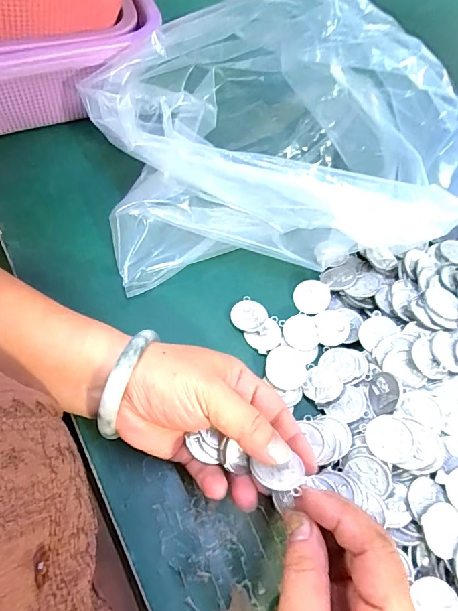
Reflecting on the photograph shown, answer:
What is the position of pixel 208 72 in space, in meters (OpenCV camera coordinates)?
(-0.024, -0.255, 0.451)

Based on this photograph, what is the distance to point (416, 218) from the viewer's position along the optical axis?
1.009 ft

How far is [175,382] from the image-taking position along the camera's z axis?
0.712 ft

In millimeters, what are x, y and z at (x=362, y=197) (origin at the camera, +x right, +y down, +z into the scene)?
(95, -78, 304)

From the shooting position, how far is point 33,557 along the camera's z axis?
6.11 inches

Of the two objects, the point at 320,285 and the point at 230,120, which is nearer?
the point at 320,285

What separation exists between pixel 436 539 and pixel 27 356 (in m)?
0.267

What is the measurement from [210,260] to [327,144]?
0.208 m

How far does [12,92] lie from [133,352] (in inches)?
10.26

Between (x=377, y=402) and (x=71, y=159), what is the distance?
1.126 ft

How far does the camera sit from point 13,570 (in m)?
0.146

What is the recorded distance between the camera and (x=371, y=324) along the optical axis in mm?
323

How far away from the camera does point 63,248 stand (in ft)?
1.125

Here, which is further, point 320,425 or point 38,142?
point 38,142

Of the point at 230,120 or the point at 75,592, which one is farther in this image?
the point at 230,120

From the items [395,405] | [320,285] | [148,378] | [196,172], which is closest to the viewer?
[148,378]

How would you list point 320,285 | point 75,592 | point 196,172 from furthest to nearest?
point 320,285 → point 196,172 → point 75,592

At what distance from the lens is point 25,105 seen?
1.155ft

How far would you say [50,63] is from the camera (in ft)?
1.058

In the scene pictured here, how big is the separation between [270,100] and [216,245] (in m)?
0.224

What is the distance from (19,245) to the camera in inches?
13.27

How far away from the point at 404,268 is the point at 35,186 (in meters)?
0.333

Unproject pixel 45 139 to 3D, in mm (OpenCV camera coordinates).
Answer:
(-183, -166, 396)
